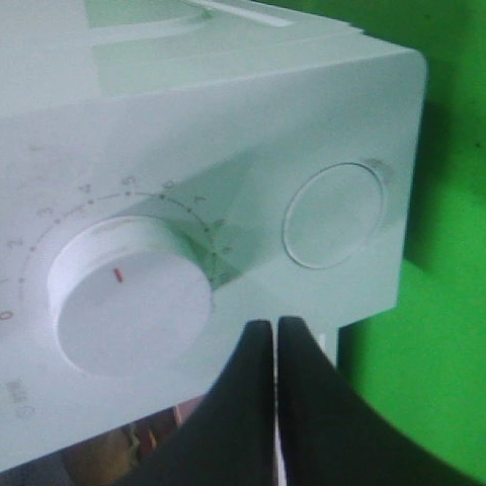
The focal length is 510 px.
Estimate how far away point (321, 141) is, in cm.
13.3
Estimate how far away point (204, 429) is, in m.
0.071
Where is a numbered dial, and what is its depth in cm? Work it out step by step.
Pixel: (128, 296)
Opposite edges: (57, 330), (194, 261)
Size in pixels = √((194 − 57)² + (330 − 261)²) = 153 px
Real size ≈ 3.3 cm
Distance from the camera = focal length × real size / size in pixels = 510 × 3.3 / 153 = 11.0 cm
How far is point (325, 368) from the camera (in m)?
0.095
